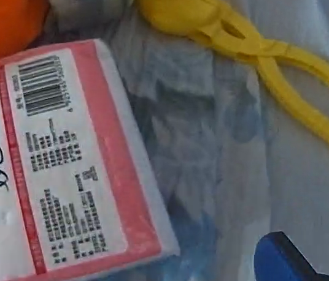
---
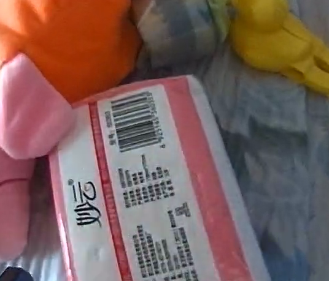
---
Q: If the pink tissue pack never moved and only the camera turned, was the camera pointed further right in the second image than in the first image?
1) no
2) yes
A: 1)
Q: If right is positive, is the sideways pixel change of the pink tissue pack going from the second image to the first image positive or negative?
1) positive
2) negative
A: 2)
